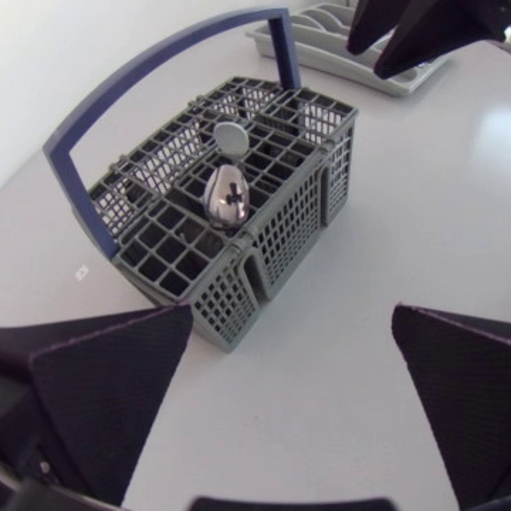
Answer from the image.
**gripper aperture needed for the polished spoon seen at <223, 192> (inches)? Leave out the unit.**
1.1

**Find the depth of the polished spoon seen at <223, 192>. Answer in inches. Leave out the unit.**
7.4

